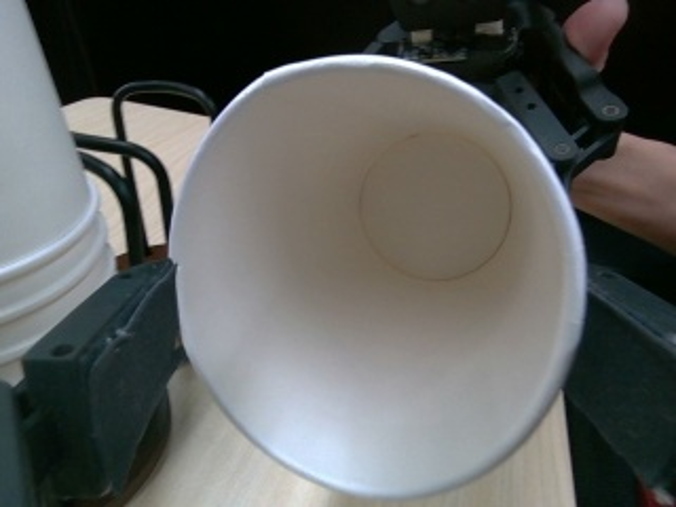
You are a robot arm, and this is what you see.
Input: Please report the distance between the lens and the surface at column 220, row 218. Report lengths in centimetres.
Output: 9.2cm.
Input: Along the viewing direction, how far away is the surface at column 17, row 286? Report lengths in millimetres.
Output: 127mm.
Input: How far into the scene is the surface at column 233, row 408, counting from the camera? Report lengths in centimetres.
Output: 8.8cm.
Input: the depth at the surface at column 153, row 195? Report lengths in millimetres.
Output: 414mm.
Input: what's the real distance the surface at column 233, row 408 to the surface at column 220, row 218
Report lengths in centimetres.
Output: 3.8cm.
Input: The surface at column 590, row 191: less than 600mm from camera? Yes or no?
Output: Yes.
